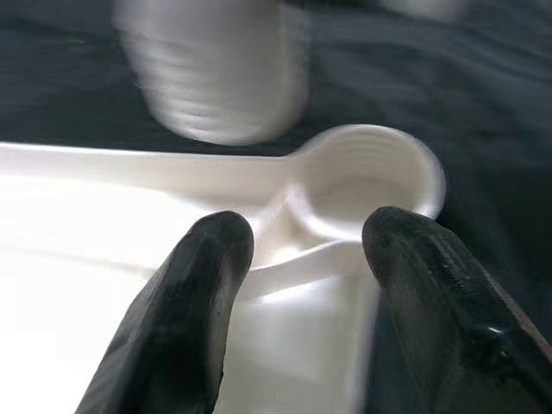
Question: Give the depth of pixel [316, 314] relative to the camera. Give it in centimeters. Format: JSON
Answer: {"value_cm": 13.7}

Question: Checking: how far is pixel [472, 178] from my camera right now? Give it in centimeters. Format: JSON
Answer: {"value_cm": 17.2}

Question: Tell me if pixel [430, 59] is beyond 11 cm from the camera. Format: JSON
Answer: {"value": true}

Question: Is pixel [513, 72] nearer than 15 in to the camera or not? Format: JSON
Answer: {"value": true}

